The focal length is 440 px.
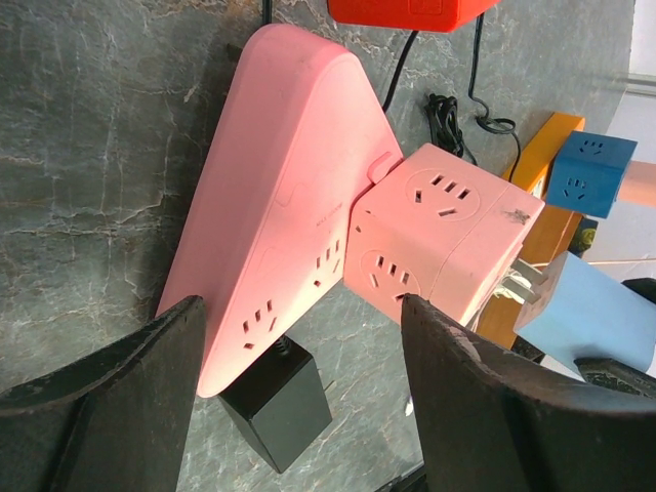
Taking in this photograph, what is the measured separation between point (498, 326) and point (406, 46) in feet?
1.47

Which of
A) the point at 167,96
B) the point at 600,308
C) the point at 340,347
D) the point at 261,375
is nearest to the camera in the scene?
the point at 167,96

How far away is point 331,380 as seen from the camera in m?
0.32

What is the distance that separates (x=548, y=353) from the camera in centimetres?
18.4

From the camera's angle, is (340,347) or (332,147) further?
(340,347)

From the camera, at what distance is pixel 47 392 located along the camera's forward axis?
70 mm

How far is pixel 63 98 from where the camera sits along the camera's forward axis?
119mm

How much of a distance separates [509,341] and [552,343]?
42.9 cm

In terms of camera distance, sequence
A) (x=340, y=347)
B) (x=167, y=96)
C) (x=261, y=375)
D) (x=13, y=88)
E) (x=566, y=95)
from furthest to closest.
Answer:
1. (x=566, y=95)
2. (x=340, y=347)
3. (x=261, y=375)
4. (x=167, y=96)
5. (x=13, y=88)

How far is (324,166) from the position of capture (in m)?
0.15

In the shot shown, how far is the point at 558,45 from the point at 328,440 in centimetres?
42.0

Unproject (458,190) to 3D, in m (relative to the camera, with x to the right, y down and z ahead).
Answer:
(0.054, -0.023, 0.185)

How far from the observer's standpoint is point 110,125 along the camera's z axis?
0.13 meters

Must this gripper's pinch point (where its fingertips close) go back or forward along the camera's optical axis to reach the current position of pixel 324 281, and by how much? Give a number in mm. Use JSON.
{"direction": "forward", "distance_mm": 47}

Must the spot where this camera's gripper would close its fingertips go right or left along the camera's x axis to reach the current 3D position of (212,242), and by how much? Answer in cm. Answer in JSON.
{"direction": "left", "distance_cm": 2.9}

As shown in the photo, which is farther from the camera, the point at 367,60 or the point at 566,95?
the point at 566,95

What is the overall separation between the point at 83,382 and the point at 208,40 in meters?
0.12

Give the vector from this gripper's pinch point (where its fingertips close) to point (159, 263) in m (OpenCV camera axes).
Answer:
(-0.055, -0.012, 0.016)

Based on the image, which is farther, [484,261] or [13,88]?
[484,261]

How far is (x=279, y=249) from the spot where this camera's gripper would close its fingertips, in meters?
0.02

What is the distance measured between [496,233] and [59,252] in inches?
6.01

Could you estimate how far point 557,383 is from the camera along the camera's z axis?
79 millimetres

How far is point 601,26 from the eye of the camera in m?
0.53

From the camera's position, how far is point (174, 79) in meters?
0.14

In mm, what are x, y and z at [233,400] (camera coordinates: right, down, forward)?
(-45, 72, 204)

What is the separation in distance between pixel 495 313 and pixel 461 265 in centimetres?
46.7

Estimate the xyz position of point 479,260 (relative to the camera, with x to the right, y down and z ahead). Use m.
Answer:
(0.054, 0.005, 0.163)
